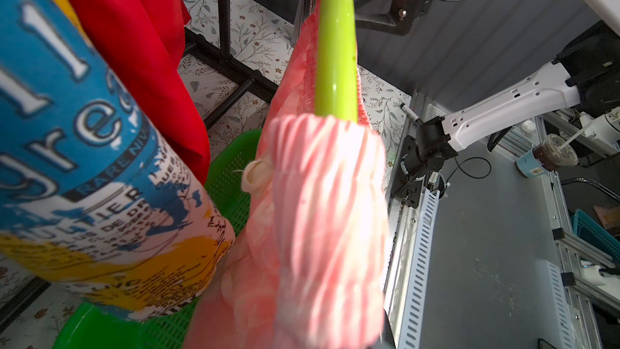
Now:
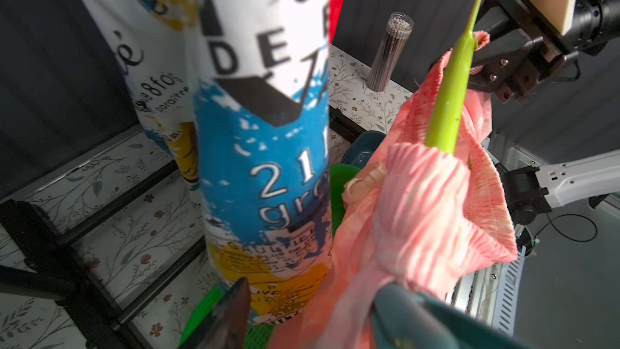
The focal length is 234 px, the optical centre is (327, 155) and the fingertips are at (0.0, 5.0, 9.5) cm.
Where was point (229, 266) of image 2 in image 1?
[29, 264]
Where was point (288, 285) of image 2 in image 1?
[148, 271]
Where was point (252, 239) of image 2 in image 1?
[15, 221]
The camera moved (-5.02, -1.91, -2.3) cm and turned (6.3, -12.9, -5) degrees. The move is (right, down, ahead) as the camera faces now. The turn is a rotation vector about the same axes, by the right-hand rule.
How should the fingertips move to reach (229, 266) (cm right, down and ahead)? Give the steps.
In image 1: (29, 264)
Lens distortion: small
Without the rotation = (29, 264) rotated by (-6.3, 12.9, 5) degrees = (121, 249)
Parallax in x = 121 - 229 = -108 px
Pixels from centre = 121 - 327 = -206 px
Depth = (focal length * move right - pixels from centre * move ahead) / parallax = (234 * (-5.02) - (-206) * (-2.3)) / (-108) = (-1174.68 - 473.8) / (-108) = -1648.48 / (-108) = 15.3 cm
Right of the camera: about -6.4 cm
Down from the camera: about 6.8 cm
From the fingertips = (right, down, depth) - fingertips = (-6.4, 6.8, 15.3) - (0.0, 5.0, 9.5) = (-6.4, 1.8, 5.8) cm
Would closing now pinch that exact spot? no
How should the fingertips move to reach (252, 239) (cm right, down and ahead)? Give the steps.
In image 1: (15, 221)
Lens distortion: small
Without the rotation = (15, 221) rotated by (-6.3, 12.9, 5) degrees = (119, 211)
Parallax in x = 119 - 252 = -133 px
Pixels from centre = 119 - 327 = -208 px
Depth = (focal length * move right - pixels from centre * move ahead) / parallax = (234 * (-5.02) - (-208) * (-2.3)) / (-133) = (-1174.68 - 478.4) / (-133) = -1653.08 / (-133) = 12.4 cm
Right of the camera: about -4.0 cm
Down from the camera: about 4.2 cm
From the fingertips = (right, down, depth) - fingertips = (-4.0, 4.2, 12.4) - (0.0, 5.0, 9.5) = (-4.0, -0.8, 2.9) cm
Would closing now pinch that exact spot? no
